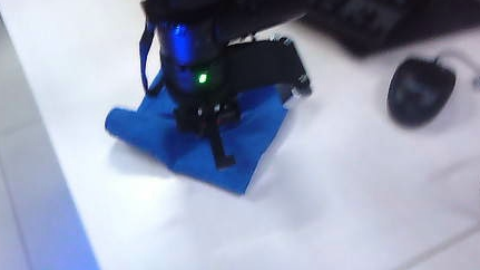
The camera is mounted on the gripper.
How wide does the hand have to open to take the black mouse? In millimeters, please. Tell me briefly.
It measures about 58 mm.
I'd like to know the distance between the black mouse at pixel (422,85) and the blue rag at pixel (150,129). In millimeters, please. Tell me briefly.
Approximately 296 mm.
